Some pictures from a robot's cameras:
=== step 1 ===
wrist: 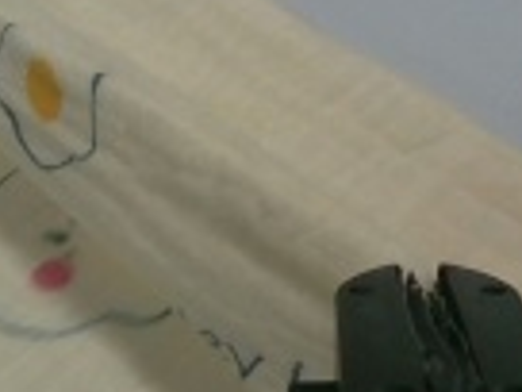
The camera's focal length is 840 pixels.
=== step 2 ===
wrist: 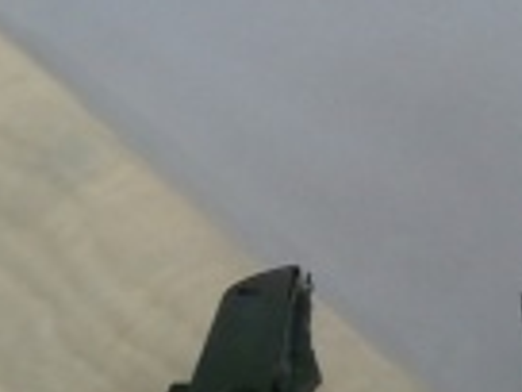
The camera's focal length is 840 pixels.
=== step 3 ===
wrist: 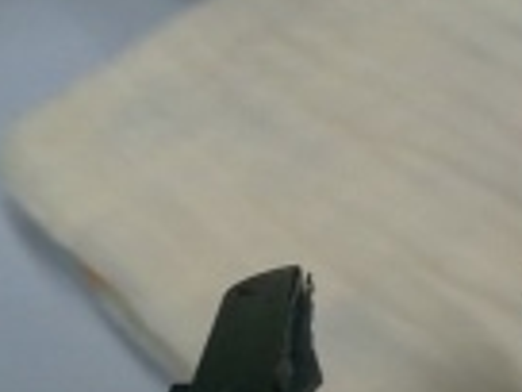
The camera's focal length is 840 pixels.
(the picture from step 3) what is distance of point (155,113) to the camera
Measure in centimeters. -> Estimated at 17.9 cm.
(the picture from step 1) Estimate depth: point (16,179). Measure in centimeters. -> The depth is 19.9 cm.
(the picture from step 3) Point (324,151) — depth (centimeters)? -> Somewhere near 16.3 cm.
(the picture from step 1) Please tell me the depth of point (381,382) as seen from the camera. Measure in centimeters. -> Looks like 7.8 cm.
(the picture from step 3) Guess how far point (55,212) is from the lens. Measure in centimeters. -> It's 17.1 cm away.
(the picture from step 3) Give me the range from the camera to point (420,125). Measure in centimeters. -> 16.1 cm, roughly.
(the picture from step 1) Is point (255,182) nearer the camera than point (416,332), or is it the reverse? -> Should be point (416,332).
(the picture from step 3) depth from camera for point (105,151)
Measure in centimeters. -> 17.6 cm, roughly.
